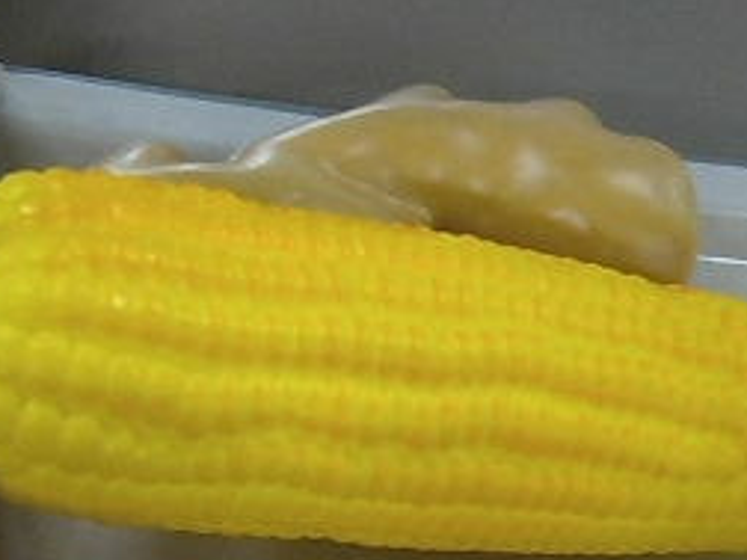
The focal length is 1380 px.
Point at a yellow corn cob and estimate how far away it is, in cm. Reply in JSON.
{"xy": [158, 354], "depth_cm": 18.3}
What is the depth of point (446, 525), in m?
0.202
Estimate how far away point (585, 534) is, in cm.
21.1
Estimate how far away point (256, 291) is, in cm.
19.1
